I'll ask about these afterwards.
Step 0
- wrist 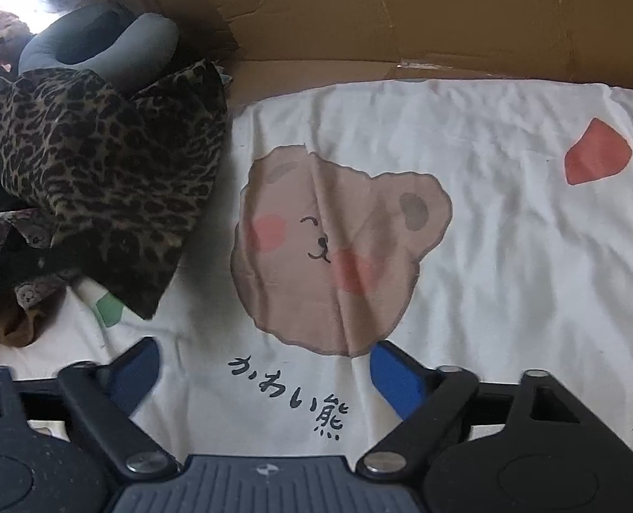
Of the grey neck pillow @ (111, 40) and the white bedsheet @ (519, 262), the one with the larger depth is the grey neck pillow.
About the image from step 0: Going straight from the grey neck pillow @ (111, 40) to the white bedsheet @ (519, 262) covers 672 mm.
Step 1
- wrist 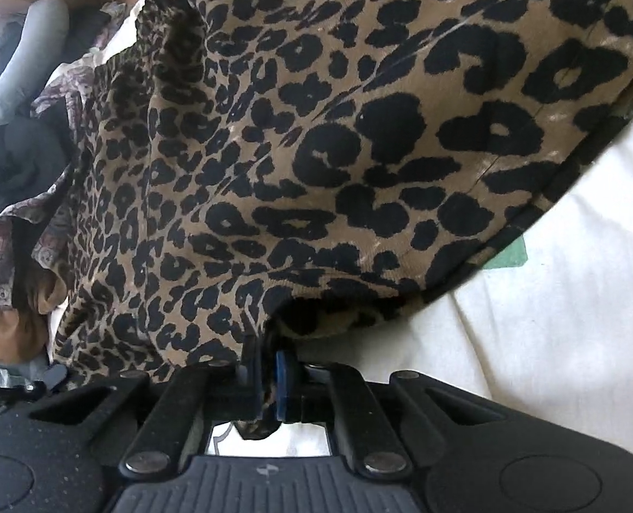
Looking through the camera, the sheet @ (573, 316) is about 110 mm away.
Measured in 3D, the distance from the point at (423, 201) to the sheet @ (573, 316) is 70 mm.
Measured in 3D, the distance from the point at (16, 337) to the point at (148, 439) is 601 mm.
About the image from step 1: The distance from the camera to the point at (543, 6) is 102 mm.
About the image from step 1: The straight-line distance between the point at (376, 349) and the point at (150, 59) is 299 mm.
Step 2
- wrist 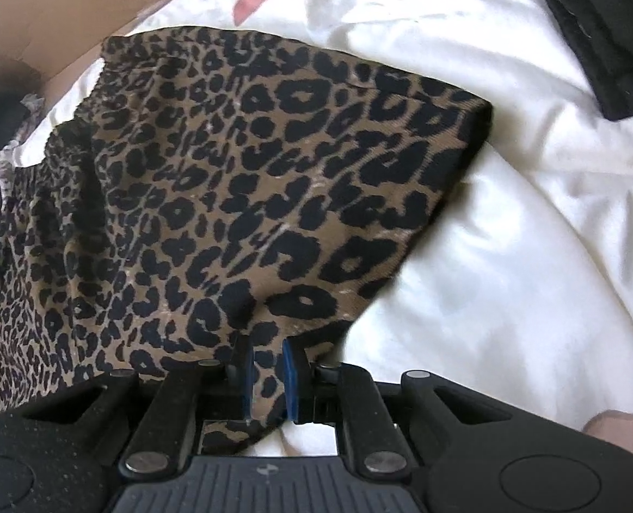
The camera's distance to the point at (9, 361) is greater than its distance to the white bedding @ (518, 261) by 211 mm.
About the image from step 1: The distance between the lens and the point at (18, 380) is 471 mm.
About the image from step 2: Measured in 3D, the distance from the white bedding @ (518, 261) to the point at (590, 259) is 32 mm.
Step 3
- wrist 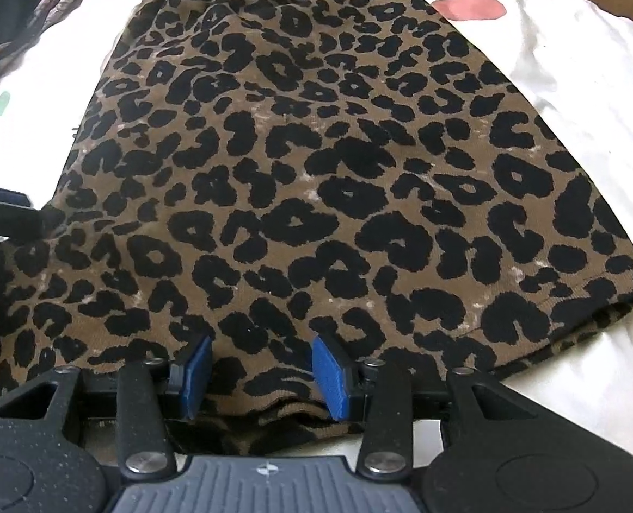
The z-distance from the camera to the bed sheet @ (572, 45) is 227 mm.
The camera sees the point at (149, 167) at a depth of 201 mm.
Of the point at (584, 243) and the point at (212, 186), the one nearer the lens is the point at (584, 243).
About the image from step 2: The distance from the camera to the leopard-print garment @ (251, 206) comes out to 233 mm.
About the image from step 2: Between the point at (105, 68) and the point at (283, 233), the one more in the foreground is the point at (283, 233).
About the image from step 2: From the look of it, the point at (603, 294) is 129 mm from the camera.
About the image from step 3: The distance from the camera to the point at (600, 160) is 185 mm.
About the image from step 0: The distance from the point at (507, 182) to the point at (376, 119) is 148 mm.
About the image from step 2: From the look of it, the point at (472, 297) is 162 mm from the camera.
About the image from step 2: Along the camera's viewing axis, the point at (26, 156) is 473 mm out.
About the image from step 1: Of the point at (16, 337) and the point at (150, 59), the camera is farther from the point at (16, 337).
